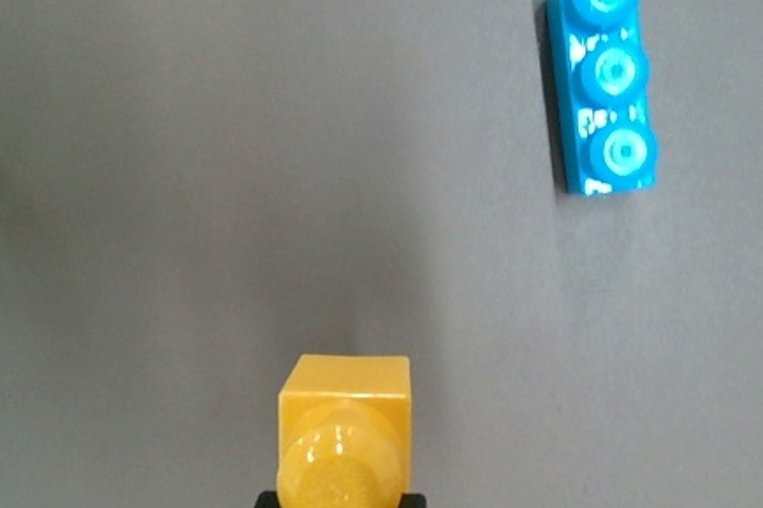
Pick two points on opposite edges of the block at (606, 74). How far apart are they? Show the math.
True size ≈ 3.8 cm
Opposite edges: (557, 80), (649, 70)
Size in pixels = √((649 - 557)² + (80 - 70)²) = 93 px
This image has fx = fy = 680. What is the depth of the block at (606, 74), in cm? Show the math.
Depth = focal length · true size / size in pixels = 680 · 3.8 / 93 = 27.8 cm
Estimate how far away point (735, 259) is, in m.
0.319
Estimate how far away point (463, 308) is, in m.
0.338
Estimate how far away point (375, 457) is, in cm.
13.7
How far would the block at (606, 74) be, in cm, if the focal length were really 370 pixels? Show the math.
Depth = focal length · true size / size in pixels = 370 · 3.8 / 93 = 15.1 cm
